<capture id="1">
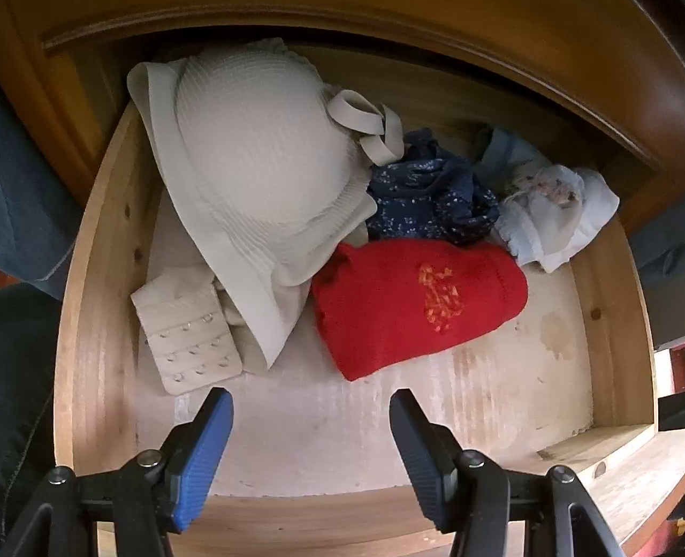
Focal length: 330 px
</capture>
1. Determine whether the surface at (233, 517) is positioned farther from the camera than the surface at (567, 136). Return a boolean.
false
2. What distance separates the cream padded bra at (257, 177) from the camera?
141 millimeters
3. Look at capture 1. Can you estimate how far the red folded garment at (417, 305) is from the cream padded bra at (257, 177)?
91 millimeters
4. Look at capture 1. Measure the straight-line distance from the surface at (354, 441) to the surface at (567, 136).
295 millimeters
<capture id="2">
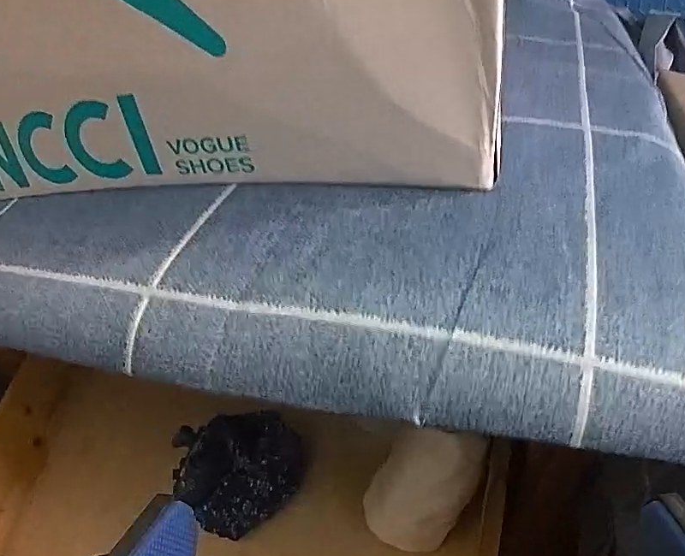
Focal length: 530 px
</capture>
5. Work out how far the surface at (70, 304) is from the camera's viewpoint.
153 millimeters
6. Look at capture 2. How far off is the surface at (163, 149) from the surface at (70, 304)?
62 millimeters
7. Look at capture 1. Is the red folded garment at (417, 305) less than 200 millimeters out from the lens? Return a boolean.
true
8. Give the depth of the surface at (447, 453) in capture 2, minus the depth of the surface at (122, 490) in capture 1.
209 millimeters
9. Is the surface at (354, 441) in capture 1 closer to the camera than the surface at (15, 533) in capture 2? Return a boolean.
true
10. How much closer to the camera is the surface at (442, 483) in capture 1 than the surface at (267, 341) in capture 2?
68 millimeters
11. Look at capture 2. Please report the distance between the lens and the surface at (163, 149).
178 millimeters
